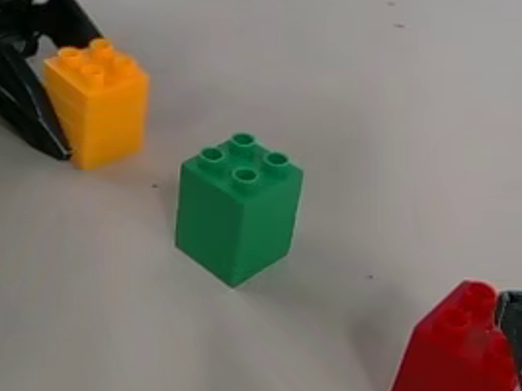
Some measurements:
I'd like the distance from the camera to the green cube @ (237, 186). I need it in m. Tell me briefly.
The distance between the lens and the green cube @ (237, 186) is 0.252 m.
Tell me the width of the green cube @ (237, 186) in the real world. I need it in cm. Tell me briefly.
Side to side, the width of the green cube @ (237, 186) is about 4.3 cm.
